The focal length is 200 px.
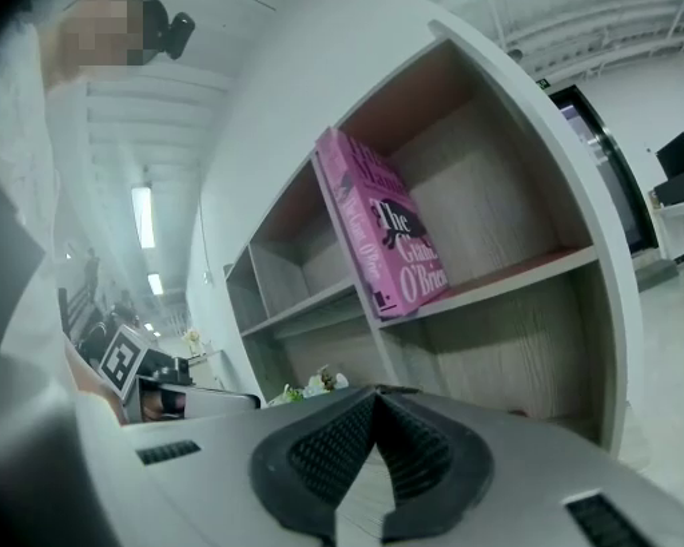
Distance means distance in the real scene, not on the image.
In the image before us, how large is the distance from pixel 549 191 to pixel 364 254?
234 mm

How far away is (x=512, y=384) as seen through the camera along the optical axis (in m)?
0.23

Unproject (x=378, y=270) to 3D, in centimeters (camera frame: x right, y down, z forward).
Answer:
(3.7, -0.3, 20.0)

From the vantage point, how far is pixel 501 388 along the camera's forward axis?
0.25 metres

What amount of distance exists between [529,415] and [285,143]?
0.94 m

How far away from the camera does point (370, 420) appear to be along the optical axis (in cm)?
9.2

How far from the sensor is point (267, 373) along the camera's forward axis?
69.8 cm

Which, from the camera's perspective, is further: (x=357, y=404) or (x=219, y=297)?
(x=219, y=297)

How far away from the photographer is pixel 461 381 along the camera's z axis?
11.72 inches

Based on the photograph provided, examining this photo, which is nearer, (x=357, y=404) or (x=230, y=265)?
(x=357, y=404)

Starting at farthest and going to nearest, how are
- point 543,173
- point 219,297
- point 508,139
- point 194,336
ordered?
point 194,336 → point 219,297 → point 508,139 → point 543,173

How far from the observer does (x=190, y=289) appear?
8.981 ft

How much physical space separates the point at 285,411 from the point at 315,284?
1.572 feet

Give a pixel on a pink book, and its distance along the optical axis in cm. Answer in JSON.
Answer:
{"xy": [390, 228], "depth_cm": 23.2}

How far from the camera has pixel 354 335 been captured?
0.47 meters

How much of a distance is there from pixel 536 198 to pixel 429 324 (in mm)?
269

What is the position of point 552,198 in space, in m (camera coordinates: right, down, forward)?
(0.239, -0.093, 0.152)

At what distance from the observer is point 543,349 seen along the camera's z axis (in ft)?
0.66
